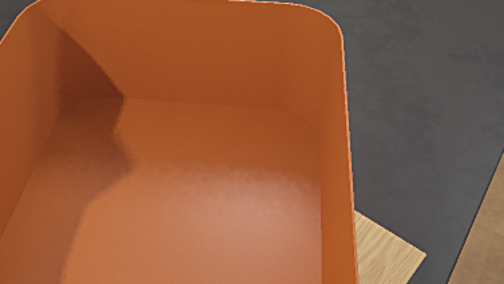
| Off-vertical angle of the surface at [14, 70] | 0 deg |
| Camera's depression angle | 46 deg |
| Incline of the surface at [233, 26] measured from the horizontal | 90 deg |
